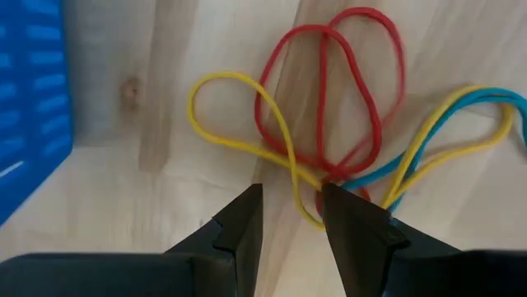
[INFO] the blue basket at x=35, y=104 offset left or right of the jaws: left 0.079 m
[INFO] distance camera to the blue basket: 0.079 m
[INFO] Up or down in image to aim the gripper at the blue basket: up
